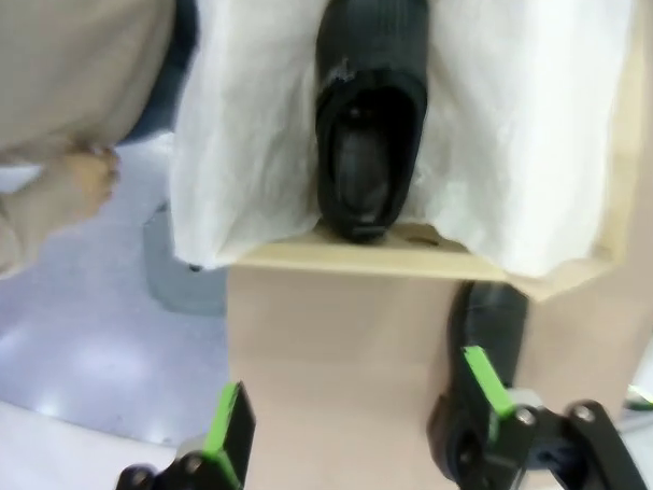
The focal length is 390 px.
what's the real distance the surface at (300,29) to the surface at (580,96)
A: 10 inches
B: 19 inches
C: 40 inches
A
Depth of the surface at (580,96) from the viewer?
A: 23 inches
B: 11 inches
B
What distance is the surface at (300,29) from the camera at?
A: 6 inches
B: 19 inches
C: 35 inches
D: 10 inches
D
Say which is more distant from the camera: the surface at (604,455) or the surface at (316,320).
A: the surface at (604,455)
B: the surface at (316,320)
B
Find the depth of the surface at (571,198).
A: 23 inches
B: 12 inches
B
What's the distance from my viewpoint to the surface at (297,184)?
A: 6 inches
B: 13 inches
B
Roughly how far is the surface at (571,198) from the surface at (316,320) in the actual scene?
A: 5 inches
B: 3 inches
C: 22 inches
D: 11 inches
D
